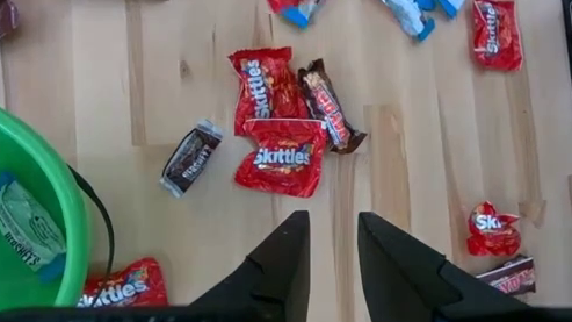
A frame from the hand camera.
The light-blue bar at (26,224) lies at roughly 291 mm from the camera.
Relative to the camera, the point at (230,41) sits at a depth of 356 mm.
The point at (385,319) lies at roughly 79 mm from the camera.
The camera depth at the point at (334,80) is 374 mm.
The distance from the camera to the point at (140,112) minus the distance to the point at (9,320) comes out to 299 mm.
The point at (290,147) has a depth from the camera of 342 mm.
